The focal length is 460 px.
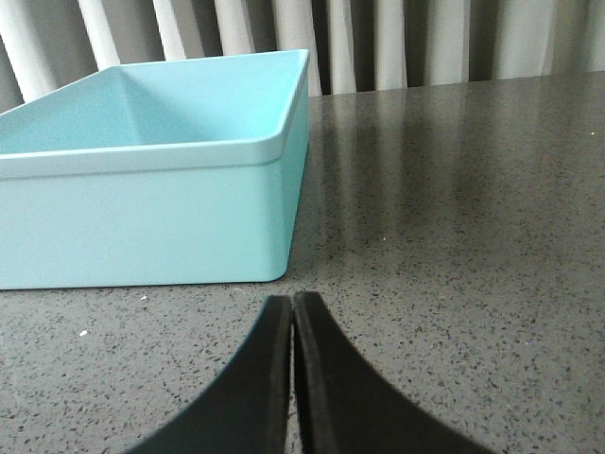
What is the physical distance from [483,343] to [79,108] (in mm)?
430

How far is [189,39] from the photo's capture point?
0.727 meters

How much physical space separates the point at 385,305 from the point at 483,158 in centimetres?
25.1

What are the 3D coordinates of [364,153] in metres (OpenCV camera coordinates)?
(0.069, -0.059, 0.521)

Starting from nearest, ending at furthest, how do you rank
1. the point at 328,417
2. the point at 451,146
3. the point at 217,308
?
the point at 328,417, the point at 217,308, the point at 451,146

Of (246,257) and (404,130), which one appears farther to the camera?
(404,130)

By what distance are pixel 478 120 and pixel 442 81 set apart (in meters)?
0.186

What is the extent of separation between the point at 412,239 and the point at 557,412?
0.160 meters

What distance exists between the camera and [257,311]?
0.969ft

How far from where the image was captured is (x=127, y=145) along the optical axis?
558 mm

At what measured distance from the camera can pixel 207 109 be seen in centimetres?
56.4

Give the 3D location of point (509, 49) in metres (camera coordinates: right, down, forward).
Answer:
(0.311, -0.235, 0.703)

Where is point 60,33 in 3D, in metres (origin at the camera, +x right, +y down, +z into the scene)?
(-0.382, -0.272, 0.737)

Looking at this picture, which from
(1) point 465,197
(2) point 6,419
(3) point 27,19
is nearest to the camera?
(2) point 6,419

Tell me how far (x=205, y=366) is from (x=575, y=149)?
40.6 cm

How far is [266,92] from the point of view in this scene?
0.548 meters

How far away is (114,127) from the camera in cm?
53.8

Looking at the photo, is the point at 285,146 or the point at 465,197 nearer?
the point at 285,146

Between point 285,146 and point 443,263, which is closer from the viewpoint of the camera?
point 285,146

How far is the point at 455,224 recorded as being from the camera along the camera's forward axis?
1.199ft

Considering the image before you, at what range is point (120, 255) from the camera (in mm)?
310

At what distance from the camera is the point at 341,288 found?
30.9cm

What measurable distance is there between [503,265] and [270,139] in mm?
179
